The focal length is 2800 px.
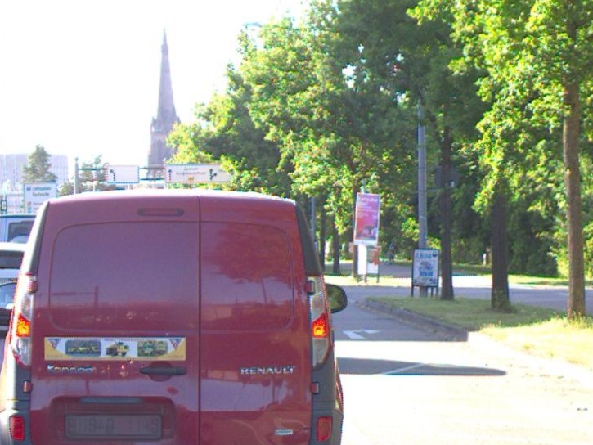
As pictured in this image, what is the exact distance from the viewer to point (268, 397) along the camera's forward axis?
13.5 m

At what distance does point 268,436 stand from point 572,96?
28288 millimetres

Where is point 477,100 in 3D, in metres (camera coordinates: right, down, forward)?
(3.28, -2.21, 51.01)

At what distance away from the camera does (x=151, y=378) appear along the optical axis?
13.5 metres

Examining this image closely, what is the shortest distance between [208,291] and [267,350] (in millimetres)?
398

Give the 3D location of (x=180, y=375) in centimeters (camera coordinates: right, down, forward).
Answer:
(-56, 73, 1346)

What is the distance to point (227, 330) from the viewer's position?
1345 centimetres

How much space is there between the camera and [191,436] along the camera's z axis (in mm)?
13397

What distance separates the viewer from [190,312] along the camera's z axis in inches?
529

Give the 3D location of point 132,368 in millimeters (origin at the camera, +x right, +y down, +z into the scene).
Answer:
(-793, 698, 13462)

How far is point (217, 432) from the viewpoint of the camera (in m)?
13.4

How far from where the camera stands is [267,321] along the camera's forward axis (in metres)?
13.5

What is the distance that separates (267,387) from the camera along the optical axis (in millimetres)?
13481

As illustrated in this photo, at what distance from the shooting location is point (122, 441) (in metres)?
13.5
